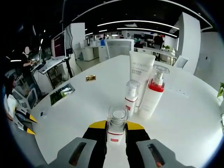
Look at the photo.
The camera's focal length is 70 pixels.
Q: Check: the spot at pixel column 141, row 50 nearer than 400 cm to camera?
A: Yes.
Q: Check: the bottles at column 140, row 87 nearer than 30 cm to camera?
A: Yes.
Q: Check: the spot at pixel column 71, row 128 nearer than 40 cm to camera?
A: Yes.
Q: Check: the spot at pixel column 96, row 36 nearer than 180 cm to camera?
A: No.
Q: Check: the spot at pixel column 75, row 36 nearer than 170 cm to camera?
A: No.
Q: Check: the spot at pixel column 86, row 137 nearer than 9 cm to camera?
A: Yes.
